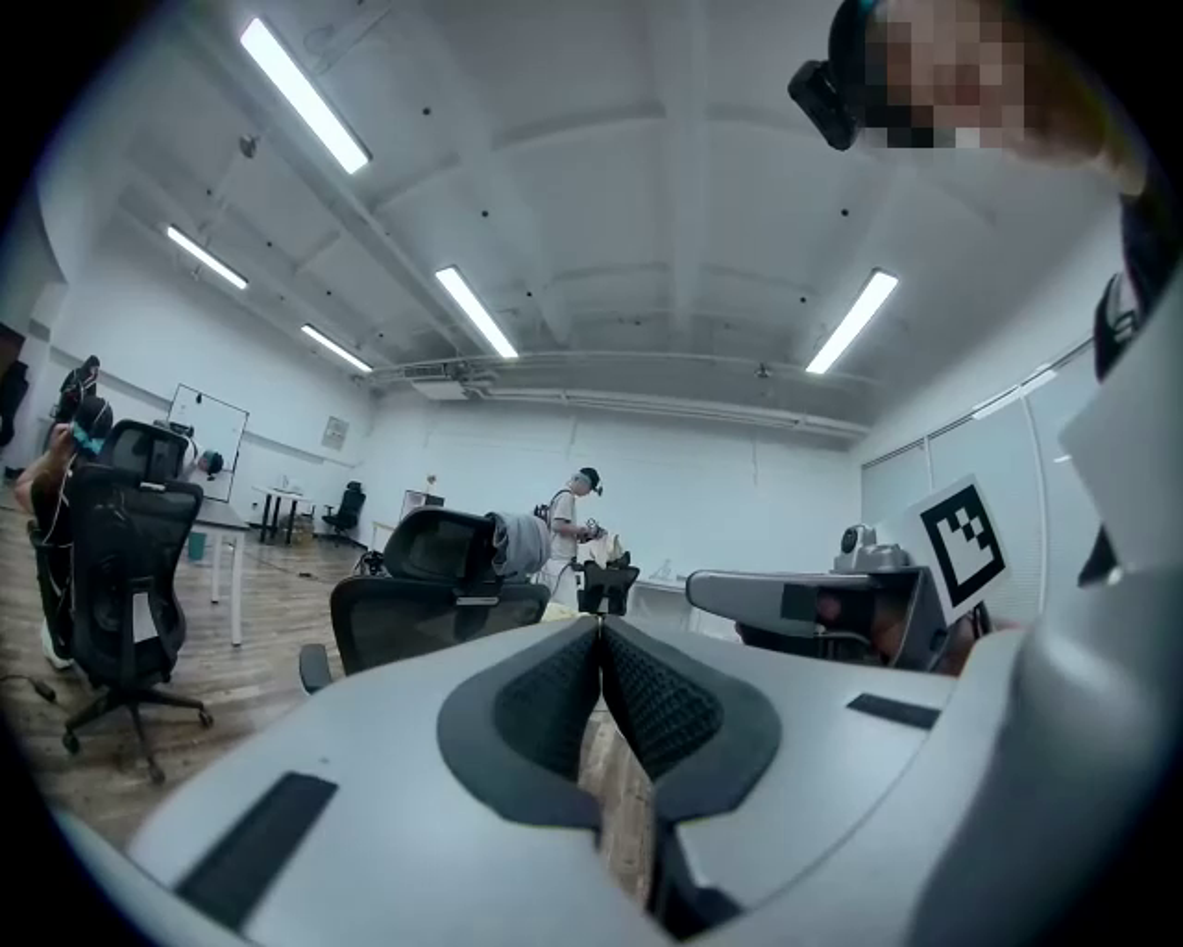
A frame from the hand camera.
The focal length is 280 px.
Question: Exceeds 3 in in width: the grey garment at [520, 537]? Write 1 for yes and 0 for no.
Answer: 1

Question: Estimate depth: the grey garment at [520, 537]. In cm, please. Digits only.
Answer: 52.7

